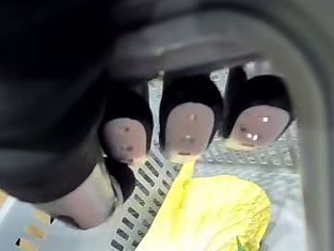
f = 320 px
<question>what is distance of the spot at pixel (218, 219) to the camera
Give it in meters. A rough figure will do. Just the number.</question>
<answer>0.30</answer>
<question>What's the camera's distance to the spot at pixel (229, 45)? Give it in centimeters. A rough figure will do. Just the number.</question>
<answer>7</answer>
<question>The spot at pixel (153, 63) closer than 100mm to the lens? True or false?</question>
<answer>true</answer>
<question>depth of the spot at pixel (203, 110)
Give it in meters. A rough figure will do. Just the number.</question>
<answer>0.09</answer>
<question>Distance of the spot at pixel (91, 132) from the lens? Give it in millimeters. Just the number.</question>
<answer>76</answer>
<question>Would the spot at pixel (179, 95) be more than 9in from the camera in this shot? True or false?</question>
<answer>false</answer>
